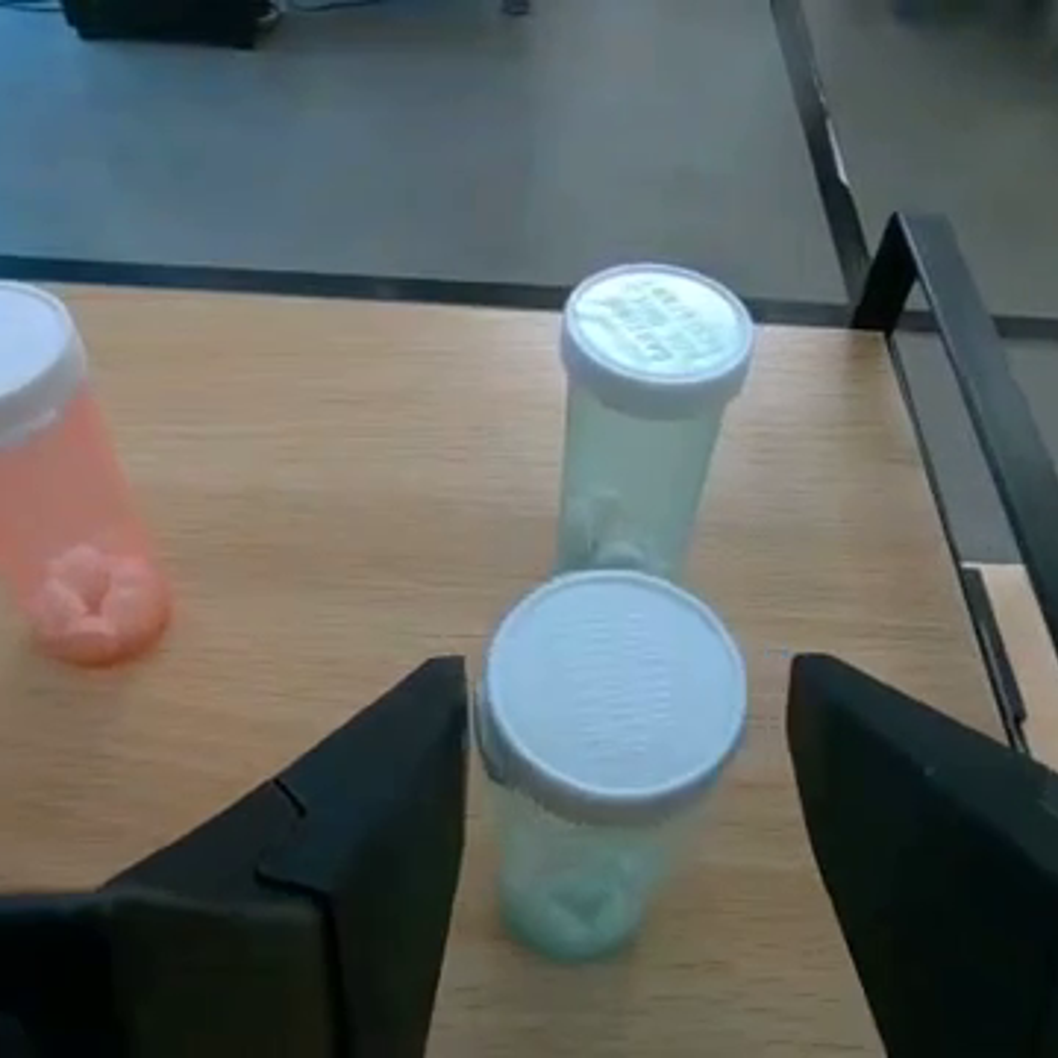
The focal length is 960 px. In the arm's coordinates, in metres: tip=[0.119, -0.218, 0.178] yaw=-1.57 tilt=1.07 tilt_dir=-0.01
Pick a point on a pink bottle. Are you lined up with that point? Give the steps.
Pink bottle: at (7, 468)
Going straight down, the gripper lands at: (647, 690)
Gap right in the picture: about -0.081 m
Gap up in the picture: about 0.027 m
Picture right, in the arm's axes = (cos(yaw), sin(yaw)) = (cos(-1.57), sin(-1.57)) = (0.001, -1.000)
Picture up, in the arm's axes = (-sin(yaw), cos(yaw)) = (1.000, 0.001)
Move = gap right * picture right + gap up * picture up = -0.081 * (0.001, -1.000) + 0.027 * (1.000, 0.001) = (0.027, 0.081) m
New position = tip + move = (0.119, -0.218) + (0.027, 0.081) = (0.146, -0.137) m
Length of the move = sqrt(0.027^2 + 0.081^2) = 0.085 m
Lined up (within 0.02 m)? 0.085 >= 0.02, so no
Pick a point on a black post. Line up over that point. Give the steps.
Black post: at (1044, 512)
Going straight down, the gripper lands at: (647, 690)
Gap right in the picture: about 0.069 m
Gap up in the picture: about 0.044 m
Picture right, in the arm's axes = (cos(yaw), sin(yaw)) = (cos(-1.57), sin(-1.57)) = (0.001, -1.000)
Picture up, in the arm's axes = (-sin(yaw), cos(yaw)) = (1.000, 0.001)
Move = gap right * picture right + gap up * picture up = 0.069 * (0.001, -1.000) + 0.044 * (1.000, 0.001) = (0.044, -0.069) m
New position = tip + move = (0.119, -0.218) + (0.044, -0.069) = (0.163, -0.287) m
Length of the move = sqrt(0.044^2 + (-0.069)^2) = 0.082 m
Lined up before moving (within 0.02 m)? 0.082 >= 0.02, so no
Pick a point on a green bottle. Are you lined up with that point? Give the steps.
Green bottle: at (595, 771)
Going straight down, the gripper lands at: (647, 690)
Gap right in the picture: about -0.007 m
Gap up in the picture: about -0.017 m
Picture right, in the arm's axes = (cos(yaw), sin(yaw)) = (cos(-1.57), sin(-1.57)) = (0.001, -1.000)
Picture up, in the arm's axes = (-sin(yaw), cos(yaw)) = (1.000, 0.001)
Move = gap right * picture right + gap up * picture up = -0.007 * (0.001, -1.000) + (-0.017) * (1.000, 0.001) = (-0.017, 0.007) m
New position = tip + move = (0.119, -0.218) + (-0.017, 0.007) = (0.102, -0.211) m
Length of the move = sqrt((-0.017)^2 + 0.007^2) = 0.018 m
Lined up (within 0.02 m)? 0.018 < 0.02, so yes
